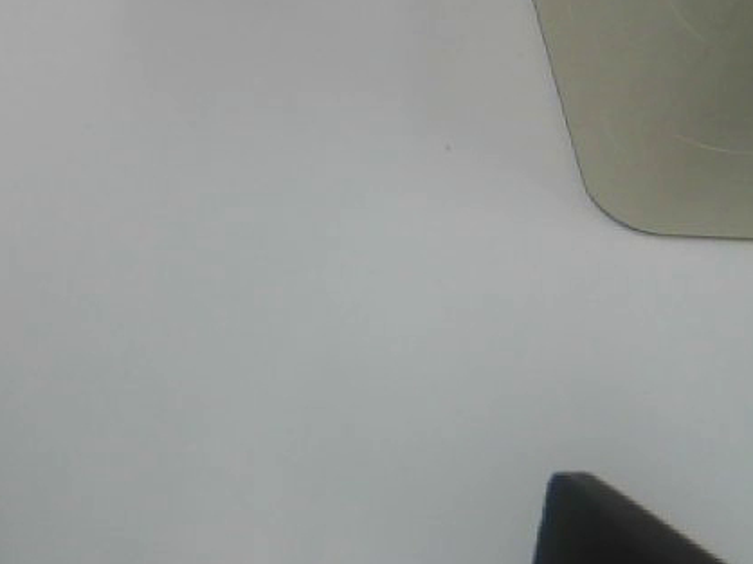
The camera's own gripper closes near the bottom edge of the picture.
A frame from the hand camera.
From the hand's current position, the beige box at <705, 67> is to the right.
